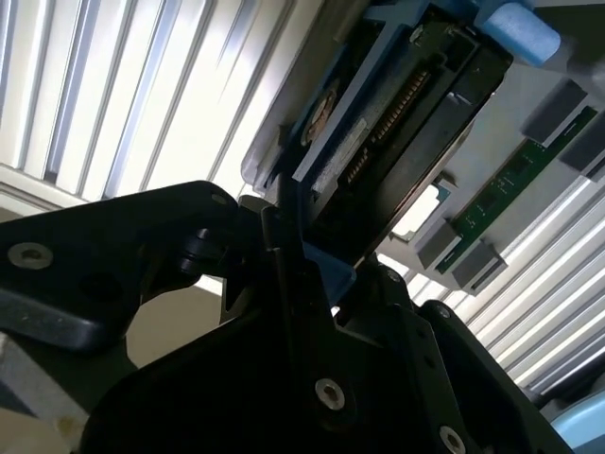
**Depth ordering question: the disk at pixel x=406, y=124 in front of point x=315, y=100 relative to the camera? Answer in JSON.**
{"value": true}

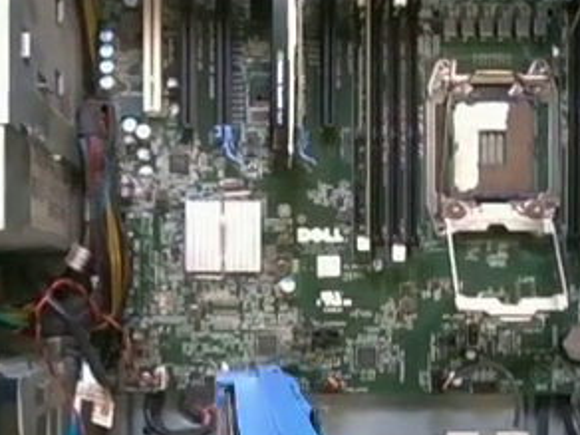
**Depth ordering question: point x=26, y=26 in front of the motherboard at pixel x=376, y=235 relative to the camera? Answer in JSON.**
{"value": true}

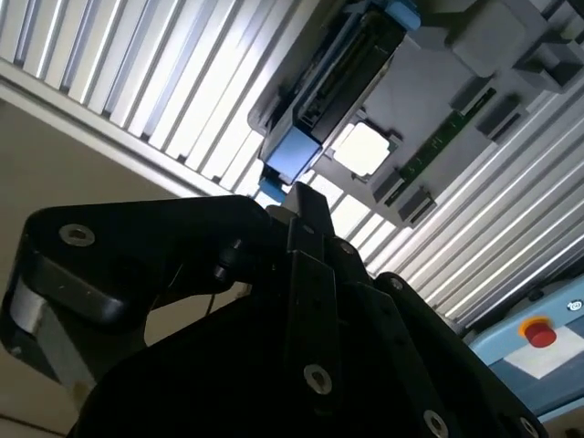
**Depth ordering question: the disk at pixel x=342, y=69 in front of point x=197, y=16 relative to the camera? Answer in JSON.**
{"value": true}

